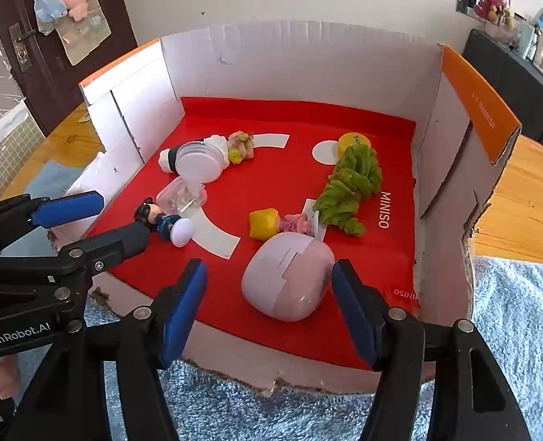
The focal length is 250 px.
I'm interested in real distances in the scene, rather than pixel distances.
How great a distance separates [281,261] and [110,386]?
15.1 centimetres

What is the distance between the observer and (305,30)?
6.52 inches

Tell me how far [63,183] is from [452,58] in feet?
1.41

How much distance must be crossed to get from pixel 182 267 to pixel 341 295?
11.0 centimetres

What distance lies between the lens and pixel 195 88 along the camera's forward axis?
0.796ft

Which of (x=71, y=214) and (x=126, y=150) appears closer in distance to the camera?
(x=71, y=214)

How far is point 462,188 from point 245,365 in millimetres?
144

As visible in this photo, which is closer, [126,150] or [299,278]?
[299,278]

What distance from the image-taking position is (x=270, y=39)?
18.1cm

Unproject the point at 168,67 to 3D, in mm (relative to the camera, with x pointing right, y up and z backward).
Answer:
(-116, 170, -225)

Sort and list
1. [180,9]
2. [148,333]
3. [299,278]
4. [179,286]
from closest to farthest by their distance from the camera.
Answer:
[148,333] → [179,286] → [299,278] → [180,9]

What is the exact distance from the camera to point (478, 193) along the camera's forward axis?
0.305ft

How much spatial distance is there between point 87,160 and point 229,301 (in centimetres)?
29.5

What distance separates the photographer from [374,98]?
191 millimetres

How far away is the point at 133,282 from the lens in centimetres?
15.6

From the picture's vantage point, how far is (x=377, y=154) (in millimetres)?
207

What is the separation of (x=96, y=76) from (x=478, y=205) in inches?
11.12

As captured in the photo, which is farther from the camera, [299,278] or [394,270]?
[394,270]

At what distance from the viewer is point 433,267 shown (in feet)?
0.43

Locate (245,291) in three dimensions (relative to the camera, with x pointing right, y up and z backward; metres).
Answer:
(-0.014, -0.040, -0.135)

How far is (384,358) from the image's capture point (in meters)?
0.06

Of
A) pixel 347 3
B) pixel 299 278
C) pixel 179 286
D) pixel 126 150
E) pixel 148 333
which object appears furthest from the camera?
pixel 347 3

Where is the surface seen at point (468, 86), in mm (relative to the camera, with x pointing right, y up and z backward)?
(114, 73, -94)
